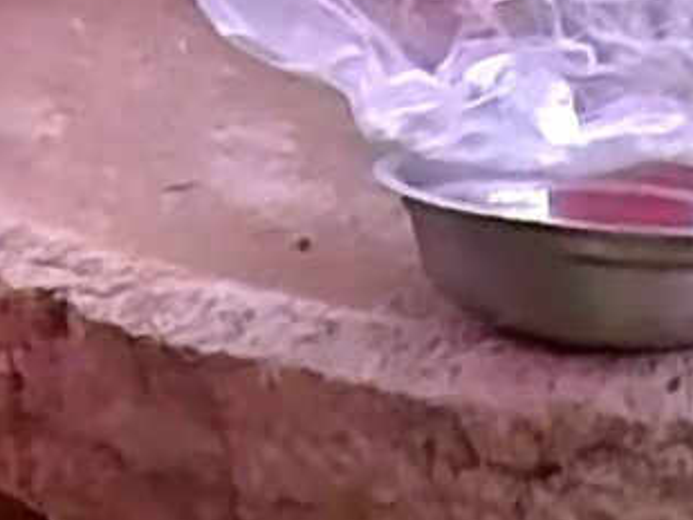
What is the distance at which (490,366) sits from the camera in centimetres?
53.0

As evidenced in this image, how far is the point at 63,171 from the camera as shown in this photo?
74.7cm

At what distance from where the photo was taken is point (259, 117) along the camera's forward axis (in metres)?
0.75

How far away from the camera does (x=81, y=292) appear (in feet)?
1.91

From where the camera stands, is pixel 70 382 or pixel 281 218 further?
pixel 281 218

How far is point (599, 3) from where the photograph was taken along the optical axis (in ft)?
2.08

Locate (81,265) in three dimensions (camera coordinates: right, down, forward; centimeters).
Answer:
(-9.9, 0.2, 60.0)

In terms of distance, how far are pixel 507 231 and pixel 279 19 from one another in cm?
19.2

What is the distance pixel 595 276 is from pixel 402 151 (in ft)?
0.41

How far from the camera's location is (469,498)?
546mm

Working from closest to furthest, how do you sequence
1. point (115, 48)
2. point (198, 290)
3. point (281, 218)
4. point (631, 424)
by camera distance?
point (631, 424)
point (198, 290)
point (281, 218)
point (115, 48)

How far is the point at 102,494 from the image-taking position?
63.7cm

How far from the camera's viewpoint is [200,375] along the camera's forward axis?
556 millimetres

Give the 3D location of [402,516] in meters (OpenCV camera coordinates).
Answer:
(0.020, 0.091, 0.563)

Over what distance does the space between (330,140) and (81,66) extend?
0.17 metres

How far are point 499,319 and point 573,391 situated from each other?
0.115 ft

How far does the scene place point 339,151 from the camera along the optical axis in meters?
0.70

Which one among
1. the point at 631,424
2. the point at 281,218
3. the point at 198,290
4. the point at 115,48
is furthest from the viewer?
the point at 115,48

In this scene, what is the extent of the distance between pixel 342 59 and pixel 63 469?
19.6cm

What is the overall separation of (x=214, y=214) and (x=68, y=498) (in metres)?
0.13

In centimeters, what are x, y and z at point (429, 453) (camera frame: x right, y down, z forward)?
(2.8, 6.5, 53.4)

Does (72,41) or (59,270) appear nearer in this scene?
(59,270)

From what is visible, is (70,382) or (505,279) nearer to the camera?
(505,279)
